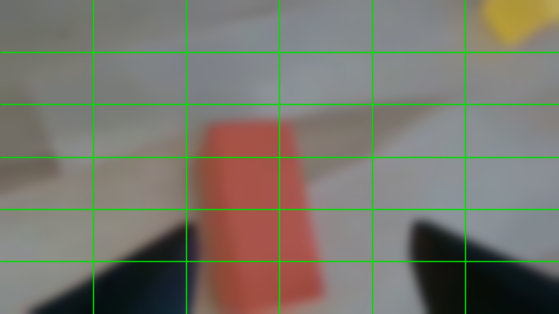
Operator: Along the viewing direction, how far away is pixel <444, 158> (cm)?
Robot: 20.3
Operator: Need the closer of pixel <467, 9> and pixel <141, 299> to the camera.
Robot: pixel <141, 299>
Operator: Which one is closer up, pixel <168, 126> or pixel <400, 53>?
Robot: pixel <168, 126>
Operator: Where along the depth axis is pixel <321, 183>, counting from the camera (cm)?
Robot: 17.6
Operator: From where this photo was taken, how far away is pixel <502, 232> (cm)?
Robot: 19.9
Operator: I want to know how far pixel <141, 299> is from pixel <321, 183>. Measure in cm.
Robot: 11.4
